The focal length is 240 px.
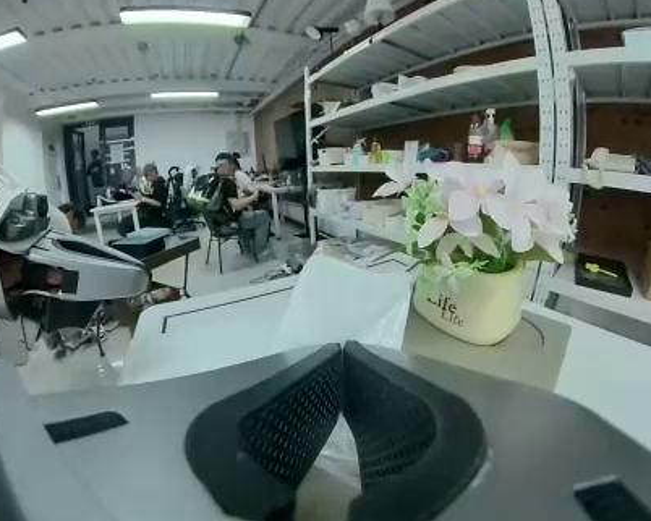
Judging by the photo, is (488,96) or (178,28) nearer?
(488,96)

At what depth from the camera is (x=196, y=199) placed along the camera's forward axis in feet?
6.722

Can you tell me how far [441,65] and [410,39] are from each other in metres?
0.444

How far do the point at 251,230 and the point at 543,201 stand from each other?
9.188 ft

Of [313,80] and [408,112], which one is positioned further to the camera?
[313,80]

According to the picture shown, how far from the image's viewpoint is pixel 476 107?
125.2cm

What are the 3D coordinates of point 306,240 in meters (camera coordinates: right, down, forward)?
(-0.211, -0.225, 2.760)

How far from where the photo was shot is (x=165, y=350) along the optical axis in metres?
0.314

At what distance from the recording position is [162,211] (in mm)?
2956

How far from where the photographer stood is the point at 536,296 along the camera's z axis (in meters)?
0.797

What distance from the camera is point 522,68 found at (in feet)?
1.903

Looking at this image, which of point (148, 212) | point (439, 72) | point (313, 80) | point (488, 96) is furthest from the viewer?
point (148, 212)

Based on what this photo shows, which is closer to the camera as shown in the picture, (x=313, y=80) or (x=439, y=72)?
(x=439, y=72)

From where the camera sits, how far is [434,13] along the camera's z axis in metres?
0.798

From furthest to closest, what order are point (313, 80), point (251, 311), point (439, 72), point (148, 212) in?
point (148, 212) → point (313, 80) → point (439, 72) → point (251, 311)

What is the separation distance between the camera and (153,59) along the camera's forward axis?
8.179 ft

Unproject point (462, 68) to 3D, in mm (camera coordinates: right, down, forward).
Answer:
(605, -836, 788)

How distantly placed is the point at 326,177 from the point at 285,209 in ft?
6.599

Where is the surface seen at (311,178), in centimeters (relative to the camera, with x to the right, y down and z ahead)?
(-13.9, -78.8, 228.1)

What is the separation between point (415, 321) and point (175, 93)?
5086mm

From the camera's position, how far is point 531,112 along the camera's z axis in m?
0.988

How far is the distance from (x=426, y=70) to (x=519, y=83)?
41.56 inches

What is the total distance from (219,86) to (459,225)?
5228 millimetres
